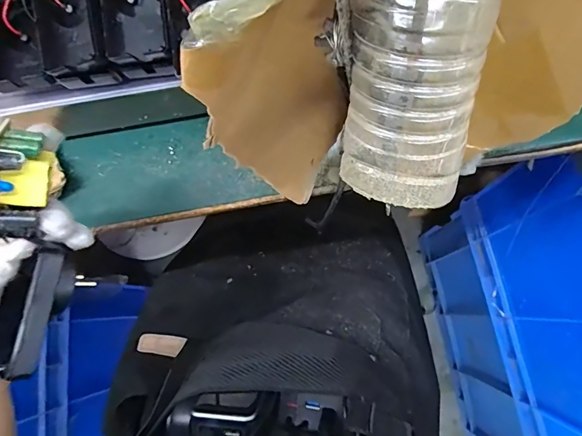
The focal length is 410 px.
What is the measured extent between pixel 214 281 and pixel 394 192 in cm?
35.5

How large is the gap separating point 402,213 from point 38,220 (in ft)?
3.040

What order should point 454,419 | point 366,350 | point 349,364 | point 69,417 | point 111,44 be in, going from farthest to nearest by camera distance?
point 454,419, point 69,417, point 366,350, point 349,364, point 111,44

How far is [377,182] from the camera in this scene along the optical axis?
20.7cm

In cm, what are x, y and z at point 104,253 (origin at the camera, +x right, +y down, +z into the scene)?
(-44.9, 8.0, 109.1)

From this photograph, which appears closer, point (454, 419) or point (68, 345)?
point (68, 345)

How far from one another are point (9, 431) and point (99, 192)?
17.4 centimetres

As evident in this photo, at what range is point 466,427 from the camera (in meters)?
0.945

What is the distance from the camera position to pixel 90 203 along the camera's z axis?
362 mm

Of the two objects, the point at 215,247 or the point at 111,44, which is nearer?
the point at 111,44

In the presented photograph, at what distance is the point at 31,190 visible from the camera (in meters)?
0.229

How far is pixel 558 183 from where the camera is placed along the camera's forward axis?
41.4cm

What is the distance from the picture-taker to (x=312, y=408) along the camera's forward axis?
1.264 ft

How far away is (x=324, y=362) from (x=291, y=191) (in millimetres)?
171

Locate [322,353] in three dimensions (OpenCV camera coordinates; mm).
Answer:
(33, 126, 407)

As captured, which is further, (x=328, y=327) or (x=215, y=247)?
(x=215, y=247)

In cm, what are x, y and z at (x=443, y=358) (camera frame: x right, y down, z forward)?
(37.2, 33.4, 99.9)

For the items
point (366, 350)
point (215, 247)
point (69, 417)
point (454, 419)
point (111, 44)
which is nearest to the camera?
point (111, 44)

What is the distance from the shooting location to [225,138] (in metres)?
0.232

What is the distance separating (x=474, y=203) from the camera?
2.172 ft

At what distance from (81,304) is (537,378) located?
0.748 meters

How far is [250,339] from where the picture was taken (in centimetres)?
42.5

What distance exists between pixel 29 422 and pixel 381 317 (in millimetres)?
515
